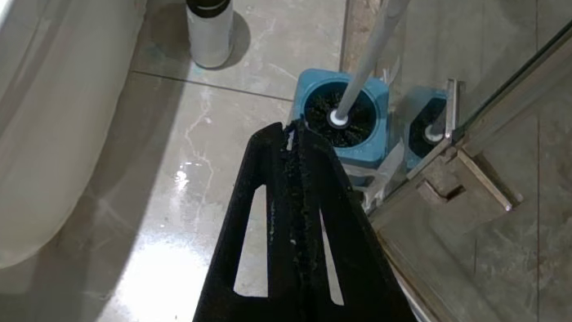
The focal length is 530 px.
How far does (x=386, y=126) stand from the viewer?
1.926ft

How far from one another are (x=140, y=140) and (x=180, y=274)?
0.19m

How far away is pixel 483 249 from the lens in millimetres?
714

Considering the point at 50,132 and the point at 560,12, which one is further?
the point at 50,132

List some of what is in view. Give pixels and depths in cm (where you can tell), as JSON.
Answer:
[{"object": "glass shower partition", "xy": [528, 60]}, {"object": "holder", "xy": [345, 118], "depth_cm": 58.9}]

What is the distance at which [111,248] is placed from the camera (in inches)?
26.22

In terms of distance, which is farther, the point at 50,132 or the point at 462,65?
the point at 50,132

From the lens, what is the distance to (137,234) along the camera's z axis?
67.8cm

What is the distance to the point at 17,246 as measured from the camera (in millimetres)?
600

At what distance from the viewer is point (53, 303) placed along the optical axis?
24.97 inches

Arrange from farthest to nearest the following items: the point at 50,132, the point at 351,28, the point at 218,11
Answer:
the point at 351,28
the point at 218,11
the point at 50,132

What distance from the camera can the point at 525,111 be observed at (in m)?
0.34

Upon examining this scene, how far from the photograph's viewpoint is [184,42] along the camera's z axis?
77.7cm

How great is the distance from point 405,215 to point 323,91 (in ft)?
0.54

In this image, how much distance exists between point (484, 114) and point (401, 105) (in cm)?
20.0

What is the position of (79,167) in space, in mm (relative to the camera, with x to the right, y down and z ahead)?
(-261, 8, 645)

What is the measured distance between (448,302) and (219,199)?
0.31m

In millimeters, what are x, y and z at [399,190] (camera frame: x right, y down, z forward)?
(104, 27, 510)
